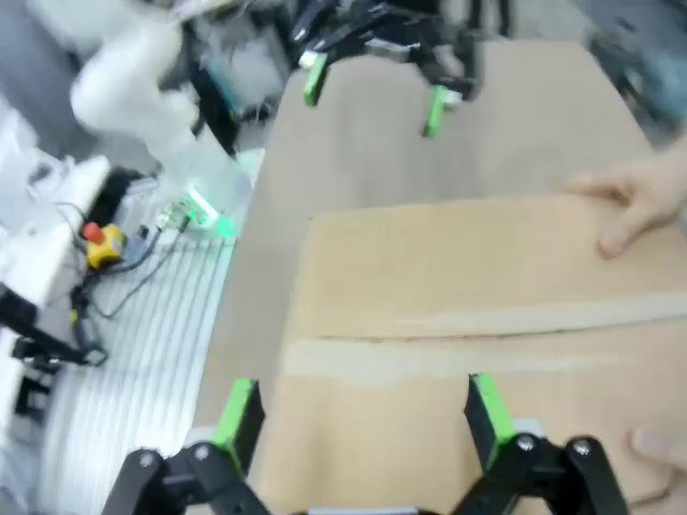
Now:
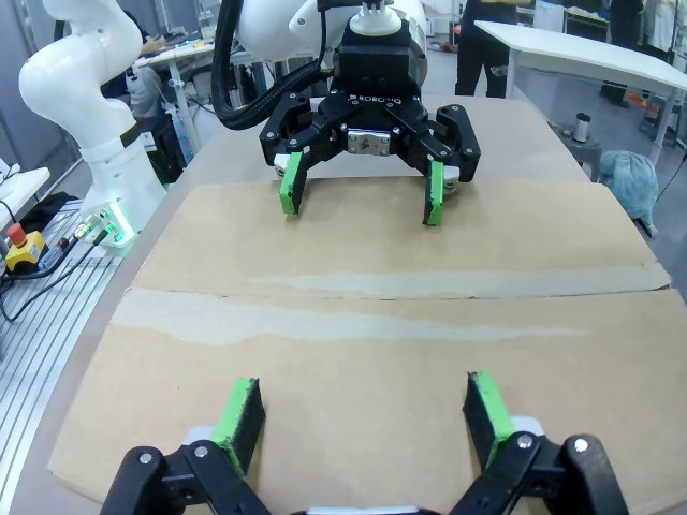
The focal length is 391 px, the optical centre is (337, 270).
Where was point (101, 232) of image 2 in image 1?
[183, 218]
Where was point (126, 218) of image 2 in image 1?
[206, 200]
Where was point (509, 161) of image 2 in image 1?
[579, 135]
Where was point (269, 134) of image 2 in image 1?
moved
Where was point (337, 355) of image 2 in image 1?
hidden
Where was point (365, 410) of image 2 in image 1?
hidden
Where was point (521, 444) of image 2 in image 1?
on the gripper
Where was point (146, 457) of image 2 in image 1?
on the gripper
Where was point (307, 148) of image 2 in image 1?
moved
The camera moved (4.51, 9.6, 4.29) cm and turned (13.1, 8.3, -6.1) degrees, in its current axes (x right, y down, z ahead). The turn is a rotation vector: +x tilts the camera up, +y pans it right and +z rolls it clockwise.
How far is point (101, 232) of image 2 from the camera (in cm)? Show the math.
Same point in image 1: (183, 218)
Lens distortion: too large to triangulate
Depth by eye ~ 69.3 cm
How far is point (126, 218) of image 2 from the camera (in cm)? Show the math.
Same point in image 1: (206, 200)
Lens distortion: too large to triangulate
Depth by eye ~ 67.2 cm
